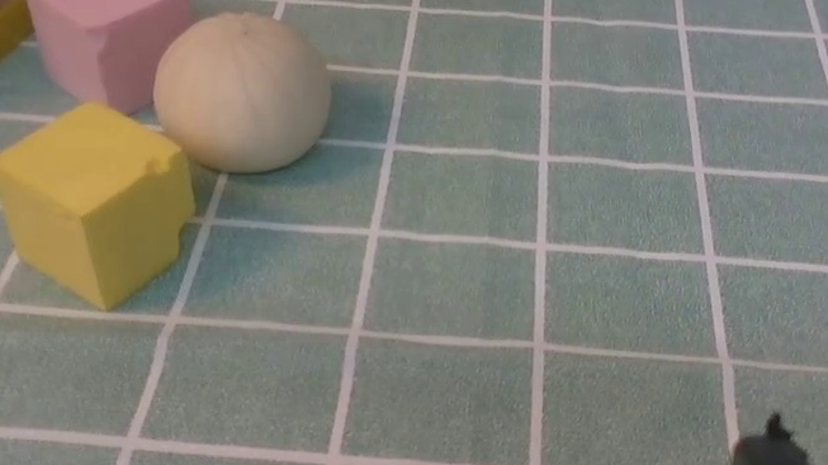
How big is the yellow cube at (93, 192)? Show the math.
Actual span: about 4.9 cm
Edges: (51, 123), (147, 281)
Span in pixels = sqrt((147 - 51)^2 + (281 - 123)^2) = 185 px
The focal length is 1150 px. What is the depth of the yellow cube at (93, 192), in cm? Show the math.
Depth = focal length * actual span / span in pixels = 1150 * 4.9 / 185 = 30.5 cm
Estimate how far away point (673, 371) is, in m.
0.298
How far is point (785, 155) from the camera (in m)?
0.365
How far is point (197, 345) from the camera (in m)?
0.301
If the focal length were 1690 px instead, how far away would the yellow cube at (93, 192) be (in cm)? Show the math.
Depth = focal length * actual span / span in pixels = 1690 * 4.9 / 185 = 44.8 cm
